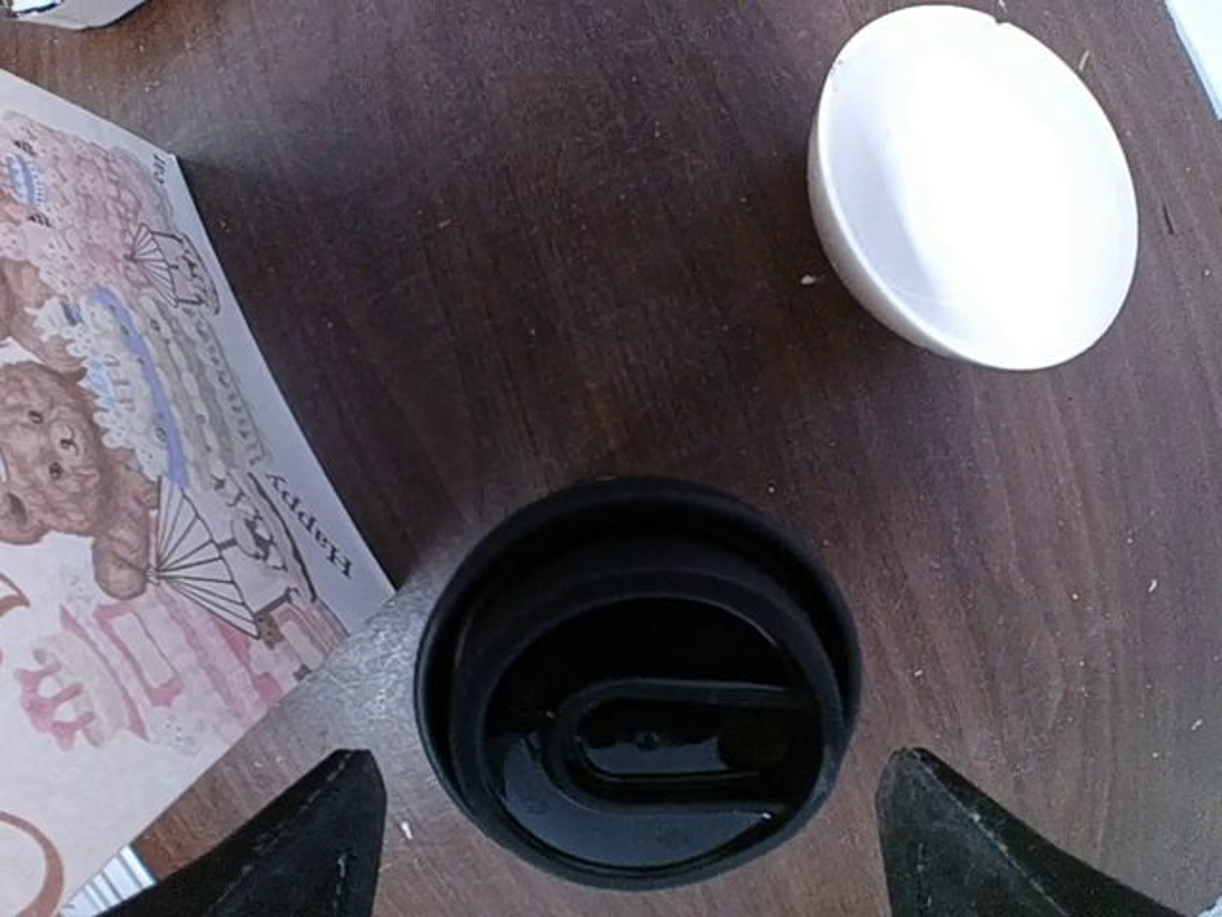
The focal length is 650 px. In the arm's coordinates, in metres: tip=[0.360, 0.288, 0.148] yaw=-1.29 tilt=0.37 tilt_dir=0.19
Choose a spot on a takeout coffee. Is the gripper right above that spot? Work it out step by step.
Takeout coffee: pixel (640, 679)
Going straight down, the gripper lands at: (627, 755)
Error right in the image: about 0.003 m
Error up in the image: about 0.016 m
Image right, in the arm's axes = (cos(yaw), sin(yaw)) = (cos(-1.29), sin(-1.29)) = (0.277, -0.961)
Image up, in the arm's axes = (-sin(yaw), cos(yaw)) = (0.961, 0.277)
Move = error right * image right + error up * image up = 0.003 * (0.277, -0.961) + 0.016 * (0.961, 0.277) = (0.016, 0.002) m
Target = tip + move = (0.360, 0.288) + (0.016, 0.002) = (0.376, 0.290) m
Distance to move = sqrt(0.016^2 + 0.002^2) = 0.016 m
Lined up (within 0.02 m)? 0.016 < 0.02, so yes
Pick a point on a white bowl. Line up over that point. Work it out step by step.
White bowl: pixel (974, 184)
Going straight down, the gripper lands at: (627, 755)
Error right in the image: about 0.119 m
Error up in the image: about 0.138 m
Image right, in the arm's axes = (cos(yaw), sin(yaw)) = (cos(-1.29), sin(-1.29)) = (0.277, -0.961)
Image up, in the arm's axes = (-sin(yaw), cos(yaw)) = (0.961, 0.277)
Move = error right * image right + error up * image up = 0.119 * (0.277, -0.961) + 0.138 * (0.961, 0.277) = (0.166, -0.076) m
Target = tip + move = (0.360, 0.288) + (0.166, -0.076) = (0.526, 0.212) m
Distance to move = sqrt(0.166^2 + (-0.076)^2) = 0.183 m
Lined up before the move (within 0.02 m)? 0.183 >= 0.02, so no
